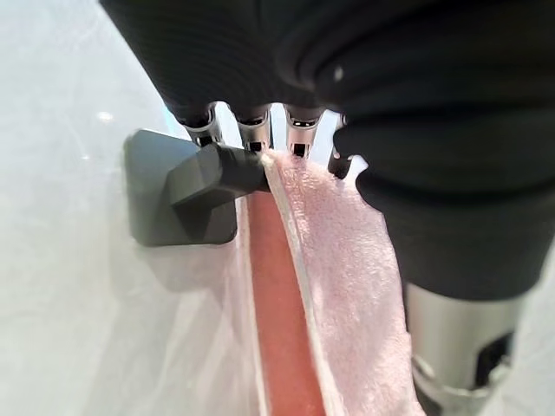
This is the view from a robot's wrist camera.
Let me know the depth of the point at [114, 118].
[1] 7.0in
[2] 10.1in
1
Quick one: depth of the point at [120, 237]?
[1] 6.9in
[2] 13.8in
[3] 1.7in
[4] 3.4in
1
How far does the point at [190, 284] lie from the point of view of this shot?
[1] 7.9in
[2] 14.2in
1
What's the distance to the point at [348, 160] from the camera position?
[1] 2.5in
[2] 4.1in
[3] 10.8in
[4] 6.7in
4
